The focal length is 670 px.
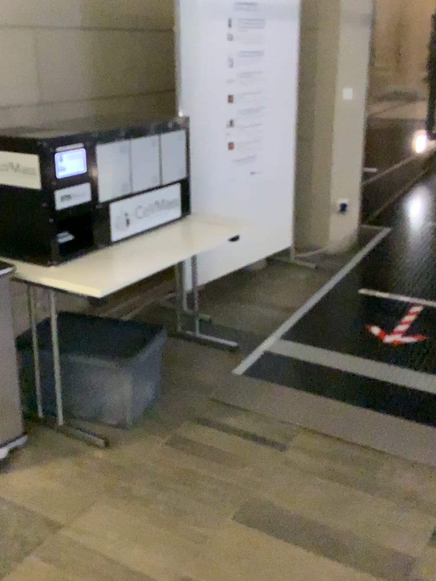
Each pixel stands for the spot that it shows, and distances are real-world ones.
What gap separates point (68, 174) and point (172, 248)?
58 cm

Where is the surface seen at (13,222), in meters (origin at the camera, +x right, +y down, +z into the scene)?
(-0.84, -0.28, 2.73)

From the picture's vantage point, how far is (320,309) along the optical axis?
3960mm

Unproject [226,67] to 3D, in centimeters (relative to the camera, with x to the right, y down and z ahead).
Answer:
(5, -134, 396)

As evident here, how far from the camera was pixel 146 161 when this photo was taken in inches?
122

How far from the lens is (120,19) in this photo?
4.04 meters

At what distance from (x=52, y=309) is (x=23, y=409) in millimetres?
468

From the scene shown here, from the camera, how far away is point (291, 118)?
4643mm

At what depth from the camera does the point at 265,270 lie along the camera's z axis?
4.78 metres

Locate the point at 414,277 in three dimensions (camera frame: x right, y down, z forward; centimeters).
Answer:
(125, -9, 435)

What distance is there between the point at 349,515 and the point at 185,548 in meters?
0.58

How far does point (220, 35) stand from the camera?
3829 mm

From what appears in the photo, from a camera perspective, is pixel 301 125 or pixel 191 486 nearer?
pixel 191 486

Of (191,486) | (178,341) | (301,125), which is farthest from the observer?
(301,125)

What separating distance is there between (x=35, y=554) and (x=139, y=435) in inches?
29.7

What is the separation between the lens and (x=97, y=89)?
396 centimetres

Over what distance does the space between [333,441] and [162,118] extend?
2560 mm

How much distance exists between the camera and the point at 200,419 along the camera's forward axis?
2.98m

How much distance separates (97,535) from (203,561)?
37 centimetres

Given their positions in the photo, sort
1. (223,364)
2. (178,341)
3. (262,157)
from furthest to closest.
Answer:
(262,157) → (178,341) → (223,364)

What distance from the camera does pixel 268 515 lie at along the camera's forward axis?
7.76 ft

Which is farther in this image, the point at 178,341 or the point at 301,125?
the point at 301,125
